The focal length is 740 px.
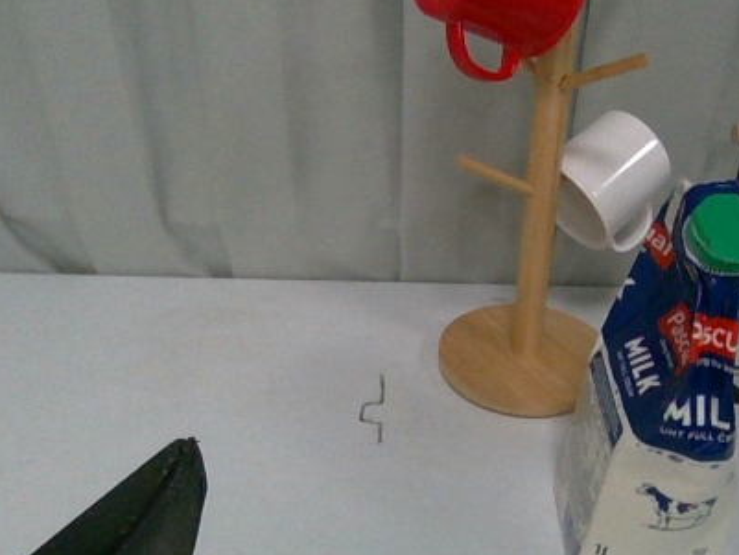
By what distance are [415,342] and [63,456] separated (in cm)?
25.2

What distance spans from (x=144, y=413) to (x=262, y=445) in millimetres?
90

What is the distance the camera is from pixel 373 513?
1.374 feet

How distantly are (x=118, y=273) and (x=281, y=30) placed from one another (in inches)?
10.61

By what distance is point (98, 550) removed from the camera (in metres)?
0.077

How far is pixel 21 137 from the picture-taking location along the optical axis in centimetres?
57.7

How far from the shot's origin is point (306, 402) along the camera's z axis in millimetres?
505

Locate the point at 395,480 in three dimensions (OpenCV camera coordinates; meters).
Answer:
(0.016, 0.122, 0.441)

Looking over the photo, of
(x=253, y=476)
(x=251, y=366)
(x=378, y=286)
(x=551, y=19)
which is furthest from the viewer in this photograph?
(x=378, y=286)

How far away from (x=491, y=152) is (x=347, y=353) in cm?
18.3

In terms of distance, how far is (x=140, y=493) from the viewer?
0.086 metres

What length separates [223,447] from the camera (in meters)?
0.471

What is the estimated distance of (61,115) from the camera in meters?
0.552

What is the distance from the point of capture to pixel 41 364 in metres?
0.553

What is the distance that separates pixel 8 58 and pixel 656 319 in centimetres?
47.2

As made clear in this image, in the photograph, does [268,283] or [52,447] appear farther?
[268,283]

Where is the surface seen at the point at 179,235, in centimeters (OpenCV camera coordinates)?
(-15.6, -3.5, 62.4)

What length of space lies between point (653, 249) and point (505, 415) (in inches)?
7.21

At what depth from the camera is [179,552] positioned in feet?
0.306

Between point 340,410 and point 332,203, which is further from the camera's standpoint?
point 332,203

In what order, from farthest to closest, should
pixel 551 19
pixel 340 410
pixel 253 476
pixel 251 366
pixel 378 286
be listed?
pixel 378 286, pixel 251 366, pixel 340 410, pixel 253 476, pixel 551 19

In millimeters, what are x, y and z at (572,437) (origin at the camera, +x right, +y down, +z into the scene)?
(115, 91, 407)

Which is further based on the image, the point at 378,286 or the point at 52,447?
the point at 378,286
